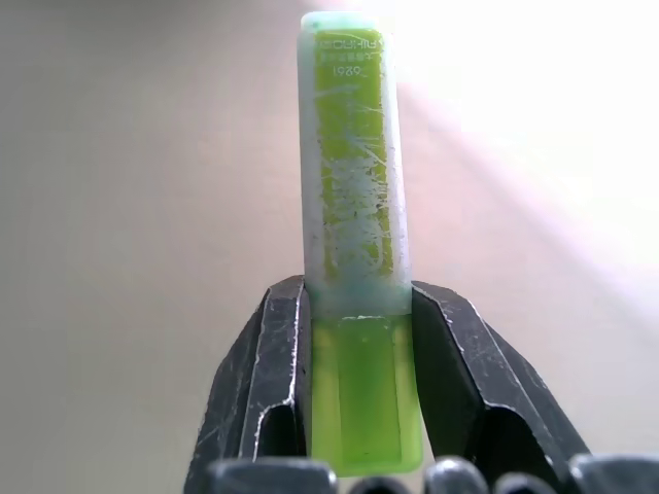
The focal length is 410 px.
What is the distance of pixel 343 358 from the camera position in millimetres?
86

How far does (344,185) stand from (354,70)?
2.8 cm

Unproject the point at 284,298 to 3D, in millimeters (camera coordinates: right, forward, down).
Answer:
(-8, 84, 11)

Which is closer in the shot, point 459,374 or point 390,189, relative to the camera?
point 459,374

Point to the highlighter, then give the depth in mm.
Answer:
(358, 237), 89 mm

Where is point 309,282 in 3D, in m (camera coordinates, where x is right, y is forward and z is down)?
(-0.003, 0.090, 0.008)

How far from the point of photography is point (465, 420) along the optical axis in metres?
0.061

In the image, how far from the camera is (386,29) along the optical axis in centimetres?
10.2

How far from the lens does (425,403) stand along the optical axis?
0.079 m

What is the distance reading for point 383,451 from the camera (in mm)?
83

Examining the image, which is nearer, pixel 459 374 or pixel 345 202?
pixel 459 374

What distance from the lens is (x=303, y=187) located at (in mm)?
95

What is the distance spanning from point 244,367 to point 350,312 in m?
0.030

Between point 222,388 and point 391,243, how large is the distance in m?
0.047

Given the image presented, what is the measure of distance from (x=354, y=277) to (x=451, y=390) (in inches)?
1.22

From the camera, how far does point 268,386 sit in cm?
6.1

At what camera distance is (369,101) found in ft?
0.312
